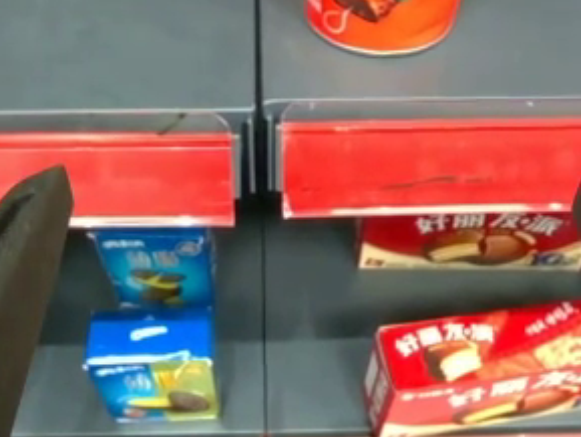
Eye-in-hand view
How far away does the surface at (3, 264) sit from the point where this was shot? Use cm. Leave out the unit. 9.4
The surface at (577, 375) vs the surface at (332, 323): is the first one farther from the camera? No
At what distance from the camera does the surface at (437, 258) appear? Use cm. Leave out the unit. 66.8
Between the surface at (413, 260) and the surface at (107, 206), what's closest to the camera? surface at (107, 206)
